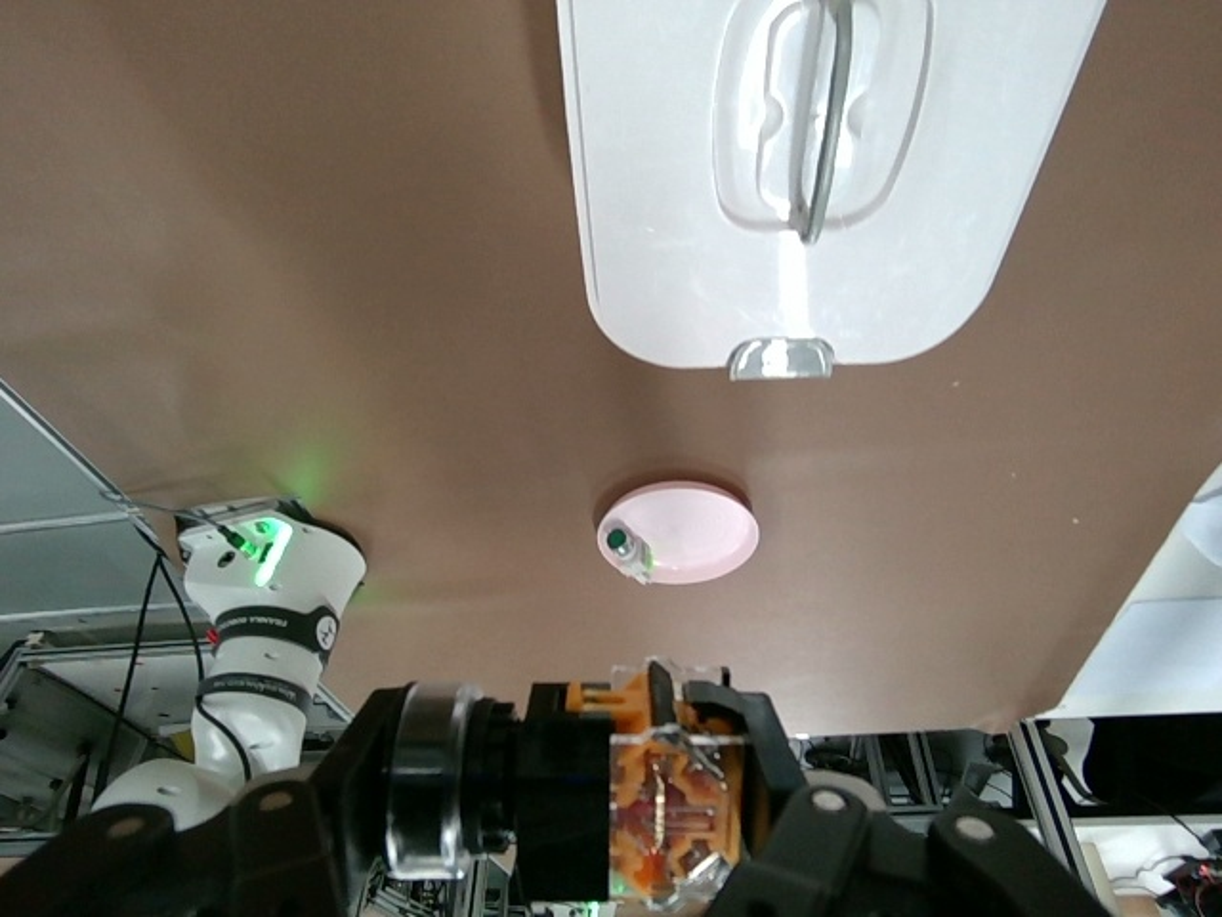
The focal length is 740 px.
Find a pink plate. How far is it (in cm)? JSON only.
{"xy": [697, 530], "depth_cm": 85.1}
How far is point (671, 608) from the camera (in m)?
0.996
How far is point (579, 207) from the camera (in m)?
0.391
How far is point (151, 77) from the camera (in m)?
0.490
